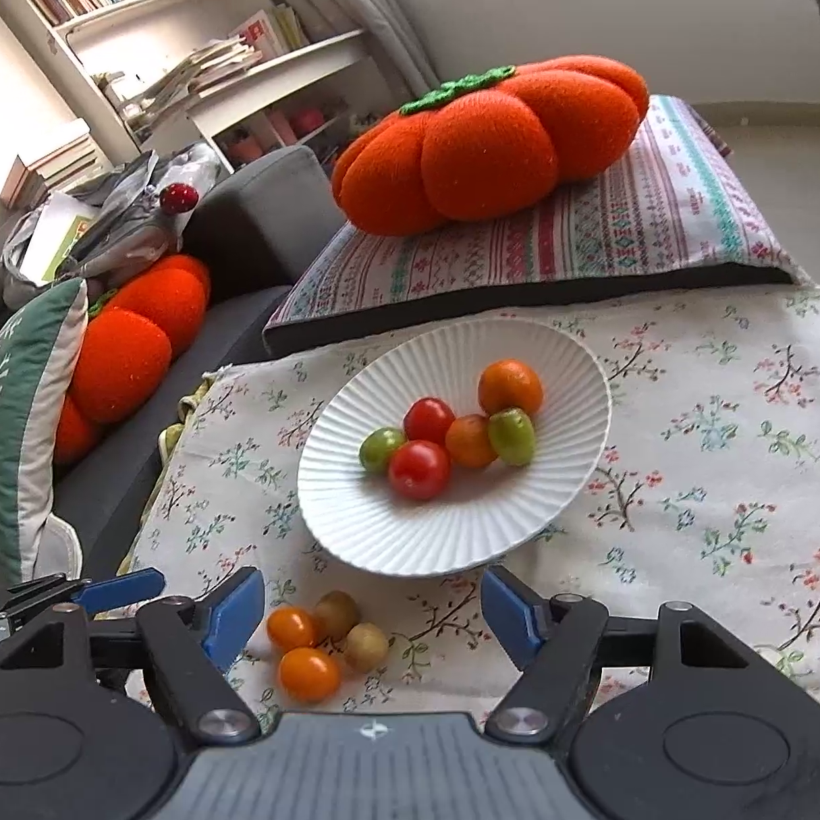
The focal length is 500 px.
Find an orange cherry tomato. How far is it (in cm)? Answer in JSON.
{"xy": [310, 674], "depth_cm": 26.4}
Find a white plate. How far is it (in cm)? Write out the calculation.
Position in the image: (486, 513)
Endpoints: (309, 528), (599, 367)
Apparent span = sqrt((599 - 309)^2 + (528 - 367)^2) = 332 px
Actual span ≈ 20.8 cm
Depth = focal length * actual span / apparent span = 500 * 20.8 / 332 = 31.3 cm
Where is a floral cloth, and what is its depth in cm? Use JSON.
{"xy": [752, 485], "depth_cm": 22.5}
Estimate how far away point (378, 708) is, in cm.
25.5
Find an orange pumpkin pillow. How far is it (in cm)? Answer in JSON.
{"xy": [482, 147], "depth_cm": 34.6}
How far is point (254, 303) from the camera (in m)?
0.68
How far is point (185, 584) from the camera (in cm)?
40.1
